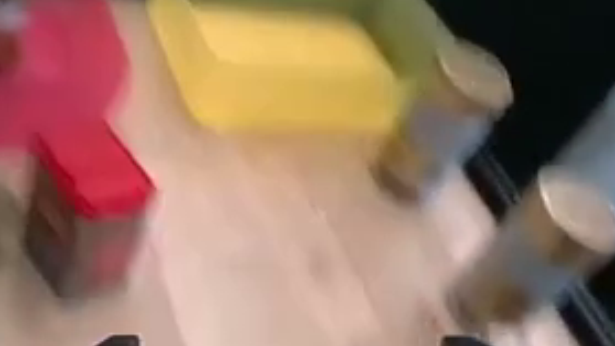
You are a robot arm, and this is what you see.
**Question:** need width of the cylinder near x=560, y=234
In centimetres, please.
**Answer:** About 5.5 centimetres.

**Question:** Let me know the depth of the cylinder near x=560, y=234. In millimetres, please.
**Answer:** About 424 millimetres.

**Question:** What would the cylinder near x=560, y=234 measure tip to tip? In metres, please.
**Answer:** About 0.107 metres.

